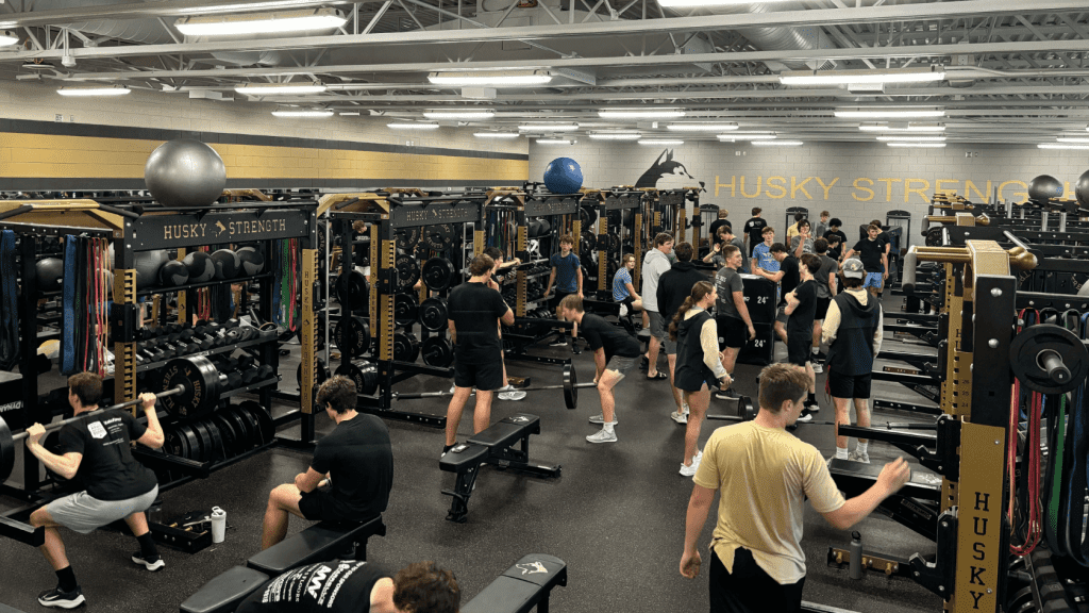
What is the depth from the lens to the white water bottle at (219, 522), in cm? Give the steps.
Opposite edges: (218, 506), (218, 543)
Physical size across the view ≈ 21.3 cm
Apparent size = 543 - 506 = 37 px
Focal length ≈ 810 px
Depth = focal length × physical size / apparent size = 810 × 21.3 / 37 = 466.3 cm
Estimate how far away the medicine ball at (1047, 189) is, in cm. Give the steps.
Opposite edges: (1028, 189), (1062, 189)
Physical size across the view ≈ 34.1 cm
Apparent size = 1062 - 1028 = 34 px
Depth = focal length × physical size / apparent size = 810 × 34.1 / 34 = 812.4 cm
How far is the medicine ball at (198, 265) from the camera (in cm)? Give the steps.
Opposite edges: (182, 262), (213, 262)
Physical size across the view ≈ 21.5 cm
Apparent size = 213 - 182 = 31 px
Depth = focal length × physical size / apparent size = 810 × 21.5 / 31 = 561.8 cm
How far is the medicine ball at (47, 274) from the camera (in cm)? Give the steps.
Opposite edges: (49, 257), (49, 292)
Physical size across the view ≈ 22.6 cm
Apparent size = 292 - 257 = 35 px
Depth = focal length × physical size / apparent size = 810 × 22.6 / 35 = 523.0 cm
